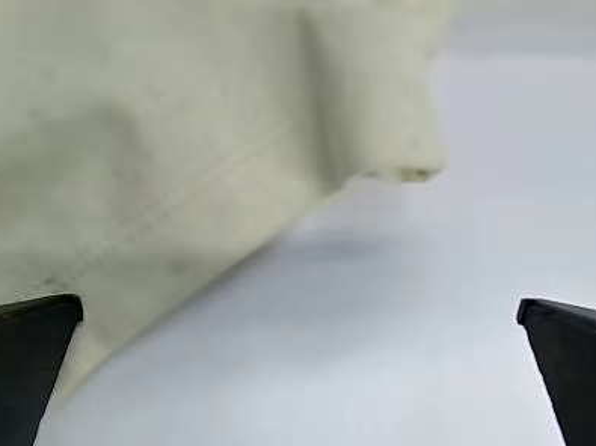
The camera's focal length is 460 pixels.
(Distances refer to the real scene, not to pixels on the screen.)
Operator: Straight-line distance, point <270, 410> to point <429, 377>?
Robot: 45 mm
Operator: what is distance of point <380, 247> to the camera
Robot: 127 mm
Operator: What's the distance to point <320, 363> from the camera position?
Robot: 121 mm
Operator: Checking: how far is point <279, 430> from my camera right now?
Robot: 116 mm
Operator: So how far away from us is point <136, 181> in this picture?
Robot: 111 mm
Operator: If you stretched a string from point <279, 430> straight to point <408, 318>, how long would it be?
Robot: 47 mm
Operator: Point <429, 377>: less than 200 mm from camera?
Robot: yes
